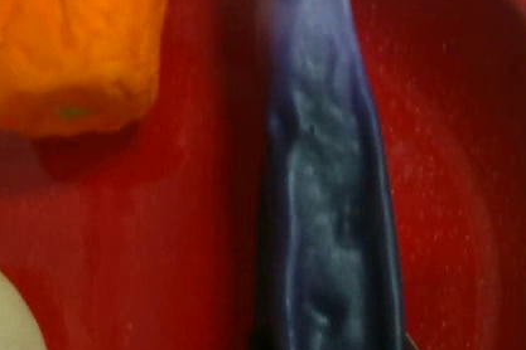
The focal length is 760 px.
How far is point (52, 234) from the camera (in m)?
0.228
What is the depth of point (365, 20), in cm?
22.4
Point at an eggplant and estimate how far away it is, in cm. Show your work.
Pixel: (331, 286)
Edge pixels: (263, 214), (391, 207)
Size in pixels = √((391 − 263)² + (214 − 207)²) = 128 px
Real size ≈ 2.7 cm
Depth = focal length × real size ÷ size in pixels = 760 × 2.7 ÷ 128 = 16.0 cm
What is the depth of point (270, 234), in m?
0.159
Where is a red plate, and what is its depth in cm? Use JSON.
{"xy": [120, 232], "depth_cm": 22.6}
